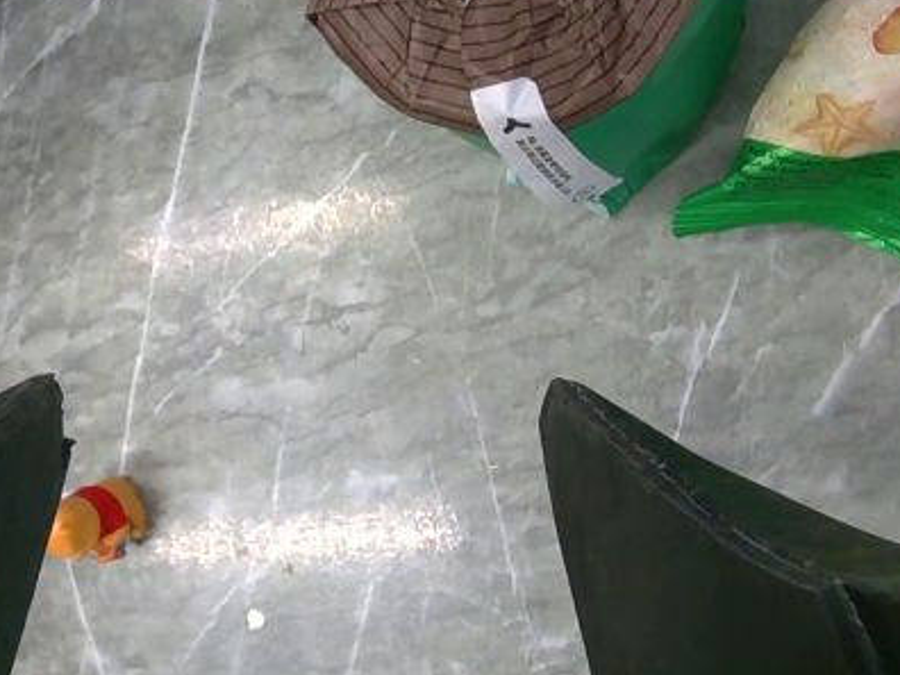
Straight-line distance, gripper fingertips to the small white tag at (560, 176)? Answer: roughly 14.2 centimetres
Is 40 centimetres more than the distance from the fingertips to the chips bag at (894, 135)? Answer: yep
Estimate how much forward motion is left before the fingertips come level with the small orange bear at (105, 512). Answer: roughly 9.2 centimetres
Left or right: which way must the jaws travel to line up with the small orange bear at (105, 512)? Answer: left
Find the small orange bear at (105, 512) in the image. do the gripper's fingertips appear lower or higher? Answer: higher
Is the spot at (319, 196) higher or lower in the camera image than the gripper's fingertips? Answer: higher
